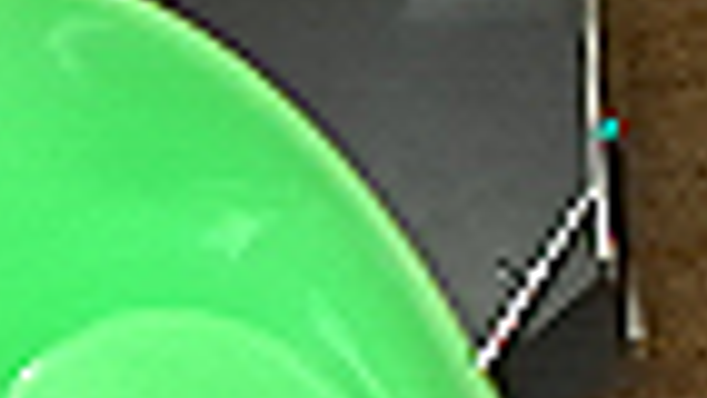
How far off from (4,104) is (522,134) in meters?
0.326

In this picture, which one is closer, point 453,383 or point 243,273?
point 453,383

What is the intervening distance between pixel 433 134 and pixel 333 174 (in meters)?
0.335

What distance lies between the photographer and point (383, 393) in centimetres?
14.6

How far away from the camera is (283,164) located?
0.464ft

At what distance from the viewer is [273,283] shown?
16.1 centimetres

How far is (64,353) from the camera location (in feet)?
0.611

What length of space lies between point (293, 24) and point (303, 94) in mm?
43

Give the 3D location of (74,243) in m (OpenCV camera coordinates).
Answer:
(-0.056, 0.009, 0.181)

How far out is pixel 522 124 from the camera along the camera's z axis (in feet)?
1.509

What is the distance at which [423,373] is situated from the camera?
12.9 centimetres

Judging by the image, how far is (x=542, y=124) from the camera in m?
0.458

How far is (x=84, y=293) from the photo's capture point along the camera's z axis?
0.606 feet

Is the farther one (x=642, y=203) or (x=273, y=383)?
(x=642, y=203)

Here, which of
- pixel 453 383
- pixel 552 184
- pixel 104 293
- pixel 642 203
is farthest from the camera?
pixel 642 203

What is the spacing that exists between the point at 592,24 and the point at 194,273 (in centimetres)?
35.2

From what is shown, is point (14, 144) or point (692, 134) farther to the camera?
point (692, 134)

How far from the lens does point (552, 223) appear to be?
0.441 m

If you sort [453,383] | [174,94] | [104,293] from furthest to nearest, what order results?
[104,293]
[174,94]
[453,383]

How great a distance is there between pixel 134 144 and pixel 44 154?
2.1cm

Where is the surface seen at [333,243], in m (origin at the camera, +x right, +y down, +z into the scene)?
(-0.003, 0.007, 0.139)

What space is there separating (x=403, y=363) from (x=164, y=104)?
6.0 centimetres

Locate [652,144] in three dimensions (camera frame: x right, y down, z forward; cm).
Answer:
(18.7, -3.4, 57.1)
